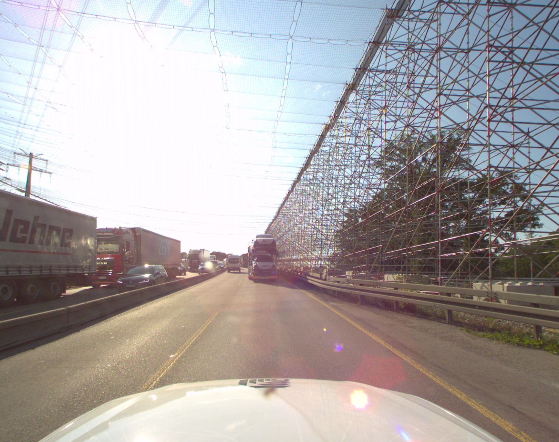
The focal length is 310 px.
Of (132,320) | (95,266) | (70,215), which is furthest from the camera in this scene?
(95,266)

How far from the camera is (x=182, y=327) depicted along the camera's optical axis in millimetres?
7034

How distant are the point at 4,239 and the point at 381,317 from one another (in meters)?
12.3

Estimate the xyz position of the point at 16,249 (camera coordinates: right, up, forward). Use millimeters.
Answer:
(-9336, -973, 10476)

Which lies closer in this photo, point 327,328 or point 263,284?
point 327,328

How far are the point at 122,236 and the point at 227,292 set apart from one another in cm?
809

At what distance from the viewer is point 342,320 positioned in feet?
26.3

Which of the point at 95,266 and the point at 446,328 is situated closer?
the point at 446,328

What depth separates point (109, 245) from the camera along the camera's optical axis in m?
20.9

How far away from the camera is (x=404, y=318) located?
8.26 meters

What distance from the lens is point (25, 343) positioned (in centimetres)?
547

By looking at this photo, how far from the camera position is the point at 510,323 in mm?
7557

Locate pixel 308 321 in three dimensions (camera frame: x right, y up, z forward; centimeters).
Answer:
(72, -256, 787)

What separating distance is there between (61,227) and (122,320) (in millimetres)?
7981

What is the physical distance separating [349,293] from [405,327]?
6.54 meters

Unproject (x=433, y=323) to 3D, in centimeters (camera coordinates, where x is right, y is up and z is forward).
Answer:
(374, -248, 765)

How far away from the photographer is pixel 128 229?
21228 mm

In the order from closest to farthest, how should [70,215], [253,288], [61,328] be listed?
[61,328] < [70,215] < [253,288]

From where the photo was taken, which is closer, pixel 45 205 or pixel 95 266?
pixel 45 205

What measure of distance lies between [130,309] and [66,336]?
4034mm

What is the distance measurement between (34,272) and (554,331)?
1556cm

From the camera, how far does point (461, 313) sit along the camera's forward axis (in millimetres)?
8598

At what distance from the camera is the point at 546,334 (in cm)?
680
